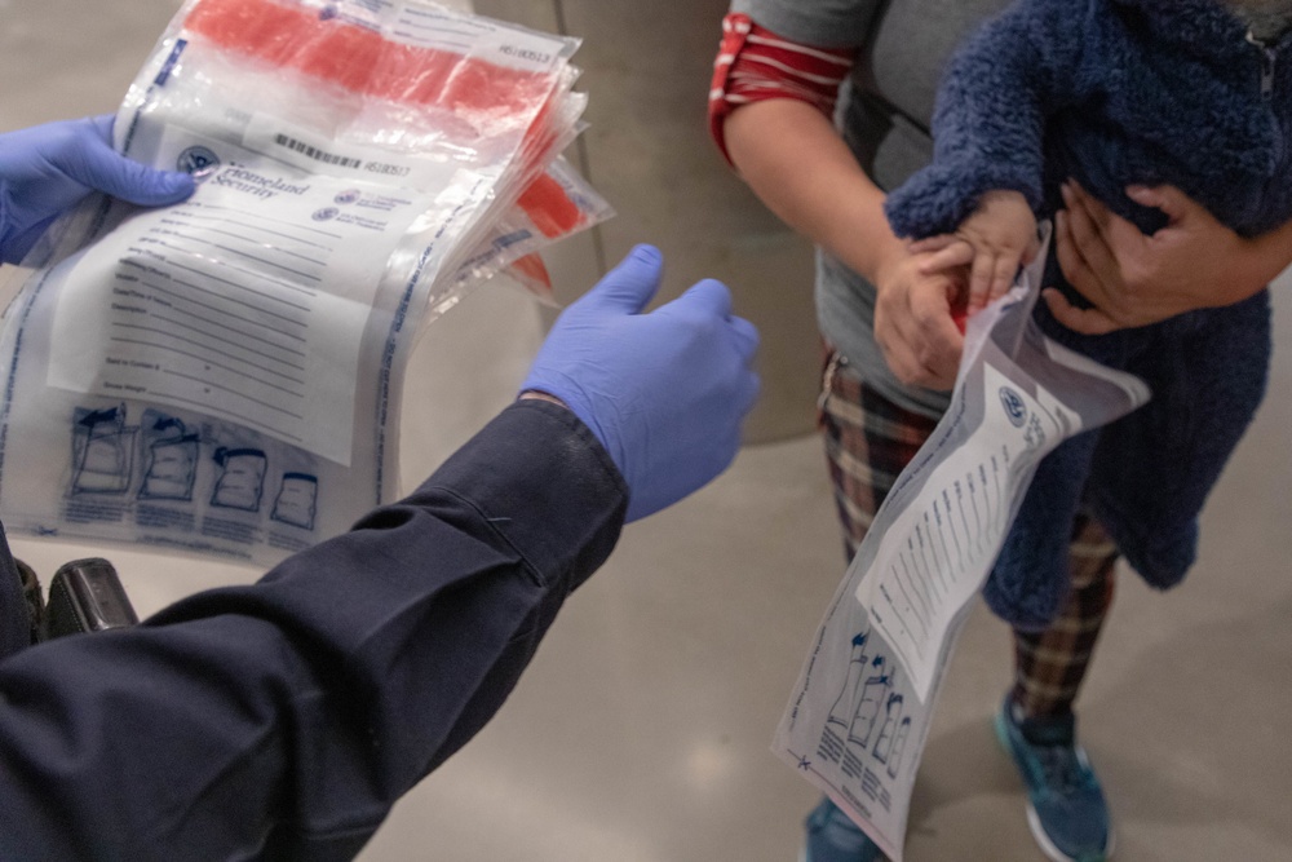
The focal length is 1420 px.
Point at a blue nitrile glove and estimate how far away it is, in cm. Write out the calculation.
Position in the image: (654, 378)
Endpoints: (607, 274), (700, 486)
Size in the image = √((700 - 607)² + (486 - 274)²) = 232 px
Real size ≈ 12.0 cm
Distance = focal length · real size / size in the image = 1420 · 12.0 / 232 = 73.4 cm
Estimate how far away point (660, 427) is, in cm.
72.6
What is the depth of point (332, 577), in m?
0.58
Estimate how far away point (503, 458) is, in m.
0.64
